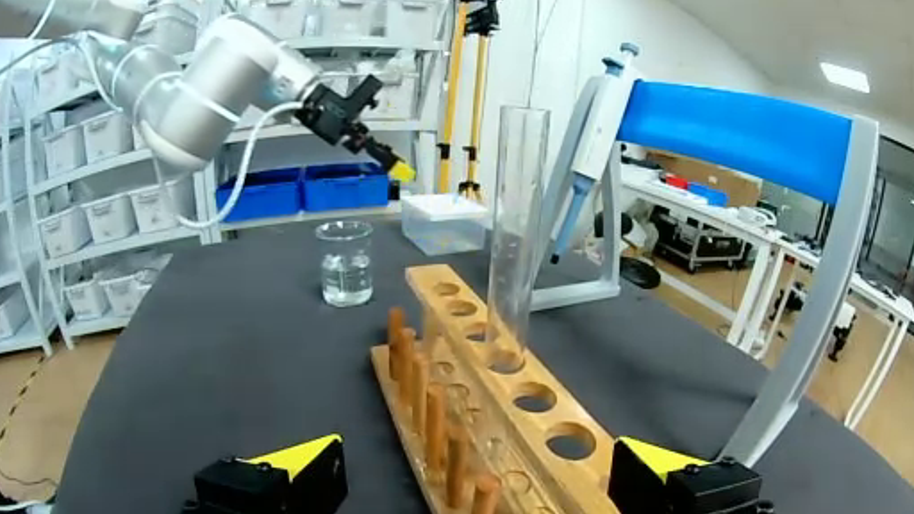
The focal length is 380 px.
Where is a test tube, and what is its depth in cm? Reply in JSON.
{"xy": [522, 141], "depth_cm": 13.6}
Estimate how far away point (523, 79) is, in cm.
228.9
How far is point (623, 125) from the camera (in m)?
0.303
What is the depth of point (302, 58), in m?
0.386
